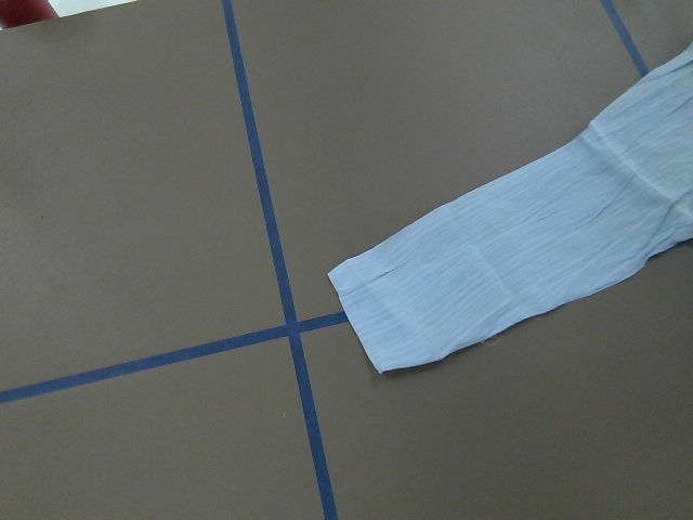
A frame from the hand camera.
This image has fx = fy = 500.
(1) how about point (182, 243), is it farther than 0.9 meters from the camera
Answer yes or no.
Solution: no
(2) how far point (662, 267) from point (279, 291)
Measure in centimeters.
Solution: Around 33.9 centimeters.
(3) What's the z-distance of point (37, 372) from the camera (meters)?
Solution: 0.430 meters, roughly.
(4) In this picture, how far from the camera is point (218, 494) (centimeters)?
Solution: Roughly 39.6 centimeters.
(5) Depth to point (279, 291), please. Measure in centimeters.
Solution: Roughly 44.7 centimeters from the viewpoint.
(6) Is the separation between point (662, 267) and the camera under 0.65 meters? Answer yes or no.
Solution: yes
